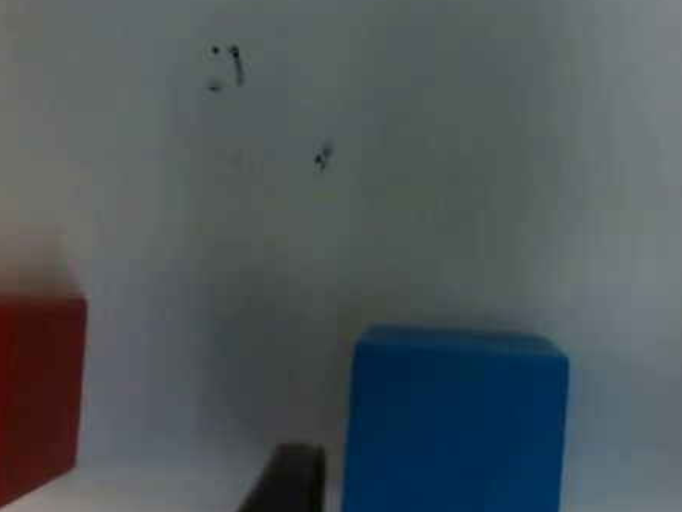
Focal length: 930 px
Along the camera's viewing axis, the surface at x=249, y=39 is 27.6 cm out.
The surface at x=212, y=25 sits 27.7 cm from the camera.
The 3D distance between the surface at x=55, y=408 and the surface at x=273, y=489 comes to 17.3 cm.
